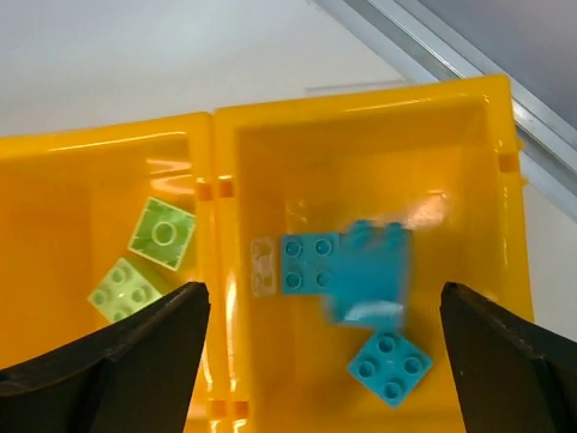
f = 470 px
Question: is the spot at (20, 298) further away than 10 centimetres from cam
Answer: yep

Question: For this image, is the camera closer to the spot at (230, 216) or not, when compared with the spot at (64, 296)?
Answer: yep

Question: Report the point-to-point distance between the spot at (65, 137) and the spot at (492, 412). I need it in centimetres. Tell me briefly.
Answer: Taking depth into account, the spot at (65, 137) and the spot at (492, 412) are 19.7 centimetres apart.

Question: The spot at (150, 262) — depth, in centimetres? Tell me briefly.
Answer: The spot at (150, 262) lies at roughly 27.1 centimetres from the camera.

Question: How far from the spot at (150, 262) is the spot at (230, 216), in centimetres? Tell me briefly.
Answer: The spot at (150, 262) lies at a distance from the spot at (230, 216) of about 9.8 centimetres.

